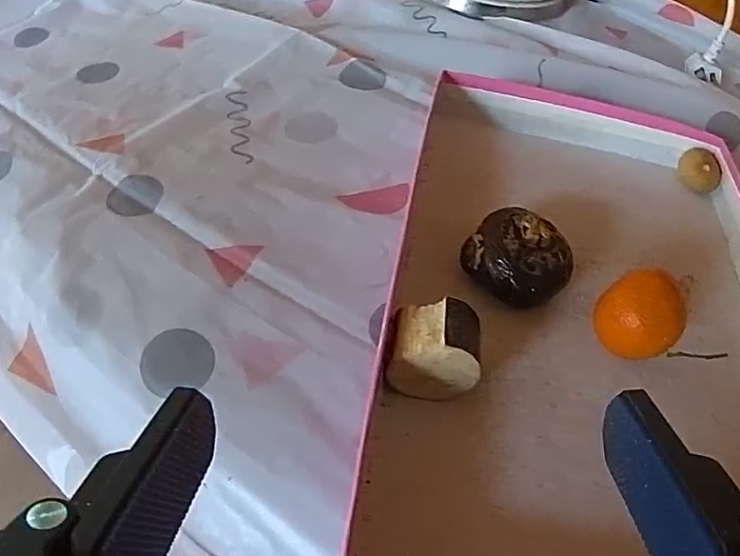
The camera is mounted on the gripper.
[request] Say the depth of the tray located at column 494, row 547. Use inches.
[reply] roughly 7 in
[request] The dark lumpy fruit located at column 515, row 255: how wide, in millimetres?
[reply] roughly 44 mm
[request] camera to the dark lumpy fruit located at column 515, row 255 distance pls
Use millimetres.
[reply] roughly 241 mm
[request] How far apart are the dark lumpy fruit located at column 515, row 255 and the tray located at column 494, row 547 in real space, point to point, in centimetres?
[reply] roughly 12 cm
